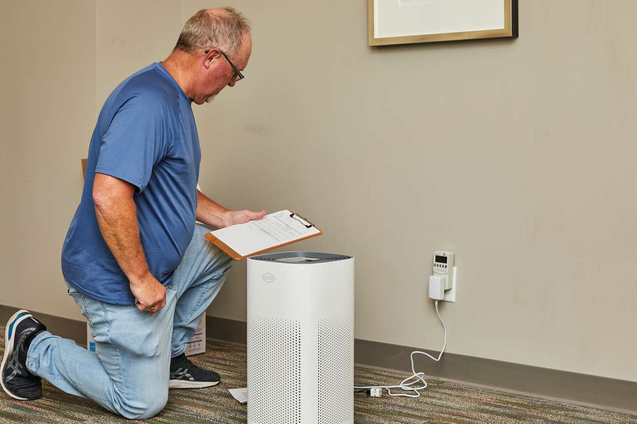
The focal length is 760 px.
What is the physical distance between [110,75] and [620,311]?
2.08 meters

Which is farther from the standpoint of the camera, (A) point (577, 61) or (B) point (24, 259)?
(B) point (24, 259)

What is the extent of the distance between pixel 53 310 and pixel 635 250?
7.74 ft

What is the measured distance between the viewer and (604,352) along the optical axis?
2.27m

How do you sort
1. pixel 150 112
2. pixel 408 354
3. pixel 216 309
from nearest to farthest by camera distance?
pixel 150 112
pixel 408 354
pixel 216 309

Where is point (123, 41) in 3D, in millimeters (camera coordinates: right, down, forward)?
(-789, -693, 3066)

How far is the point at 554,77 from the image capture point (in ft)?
7.62

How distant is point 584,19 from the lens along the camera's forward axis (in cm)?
226

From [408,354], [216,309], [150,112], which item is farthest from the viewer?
[216,309]

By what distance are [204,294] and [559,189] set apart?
119 centimetres

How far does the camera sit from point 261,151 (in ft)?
9.85

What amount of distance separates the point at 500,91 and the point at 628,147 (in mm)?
437

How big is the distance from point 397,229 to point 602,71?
2.81ft

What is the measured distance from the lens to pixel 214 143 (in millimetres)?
3155

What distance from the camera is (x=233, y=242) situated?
2183mm

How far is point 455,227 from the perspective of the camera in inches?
100

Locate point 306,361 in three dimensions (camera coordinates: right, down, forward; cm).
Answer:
(-3, 38, 193)

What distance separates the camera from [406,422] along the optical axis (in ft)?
6.90

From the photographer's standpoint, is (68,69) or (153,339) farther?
(68,69)

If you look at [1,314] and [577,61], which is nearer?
[577,61]

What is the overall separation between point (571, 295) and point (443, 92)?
78cm

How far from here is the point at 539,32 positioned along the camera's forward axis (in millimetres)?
2346

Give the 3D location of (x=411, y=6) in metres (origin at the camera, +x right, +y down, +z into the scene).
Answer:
(0.32, -0.70, 2.56)
